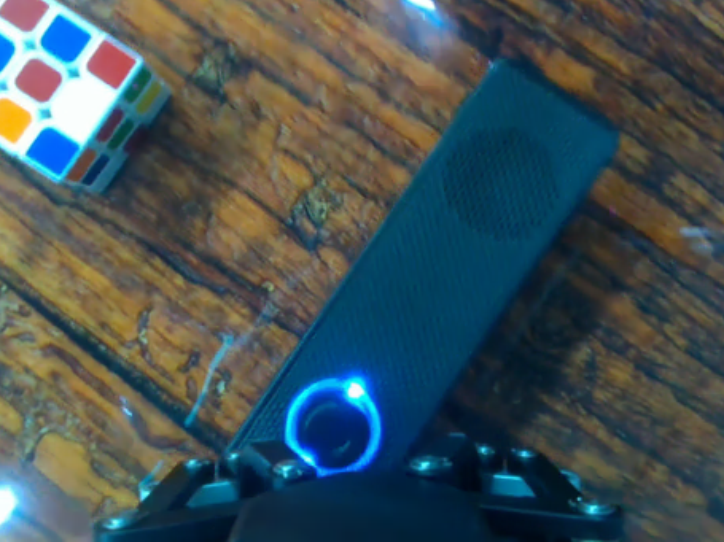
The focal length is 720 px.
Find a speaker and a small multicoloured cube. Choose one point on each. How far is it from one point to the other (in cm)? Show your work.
Speaker: pixel (521, 154), depth ≈ 28.0 cm
Small multicoloured cube: pixel (51, 89), depth ≈ 26.4 cm
Gap in the image plane ≈ 17.7 cm
Depth gap = 28.0 - 26.4 = 1.6 cm
Straight-line distance = √(gap in the image plane² + depth gap²) = √(17.7² + 1.6²) = 17.8 cm
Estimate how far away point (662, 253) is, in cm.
34.3
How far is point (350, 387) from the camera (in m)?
0.274
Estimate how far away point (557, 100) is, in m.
0.280
